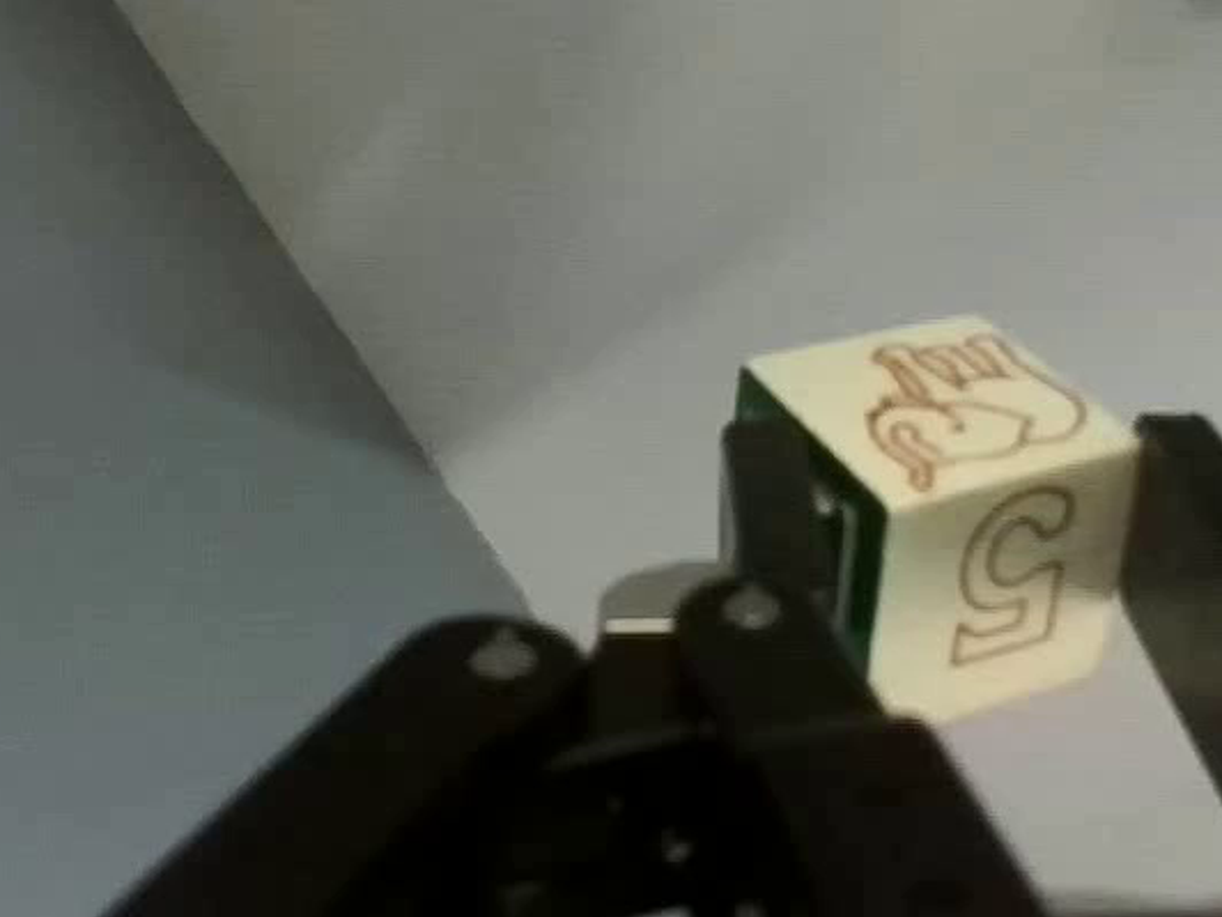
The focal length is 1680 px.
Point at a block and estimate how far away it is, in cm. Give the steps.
Pixel: (972, 463)
Edge pixels: (890, 330), (1060, 687)
Apparent size = √((1060 − 890)² + (687 − 330)²) = 395 px
True size ≈ 3.9 cm
Depth = focal length × true size / apparent size = 1680 × 3.9 / 395 = 16.6 cm
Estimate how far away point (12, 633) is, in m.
0.27
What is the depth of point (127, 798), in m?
0.27
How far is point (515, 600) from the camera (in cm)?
35.9
